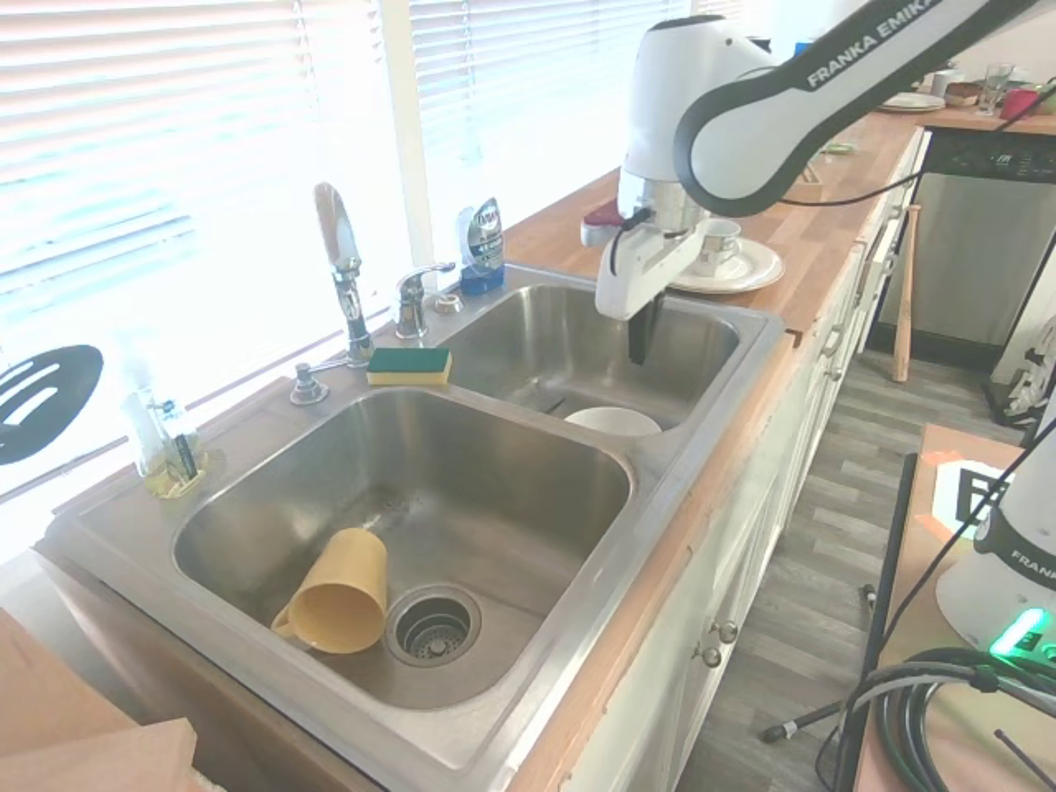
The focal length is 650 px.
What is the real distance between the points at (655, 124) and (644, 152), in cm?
2.9
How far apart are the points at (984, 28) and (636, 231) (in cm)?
29.2
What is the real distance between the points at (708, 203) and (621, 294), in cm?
12.6
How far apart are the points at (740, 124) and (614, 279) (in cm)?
18.4
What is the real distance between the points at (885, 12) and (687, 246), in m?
0.315
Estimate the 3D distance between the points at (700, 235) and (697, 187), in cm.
23.6
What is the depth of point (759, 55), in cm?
54.8
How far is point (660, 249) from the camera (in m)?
0.661
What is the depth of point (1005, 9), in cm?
40.0
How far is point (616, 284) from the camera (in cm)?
62.0
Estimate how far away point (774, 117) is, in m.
0.465
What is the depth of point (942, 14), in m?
0.409
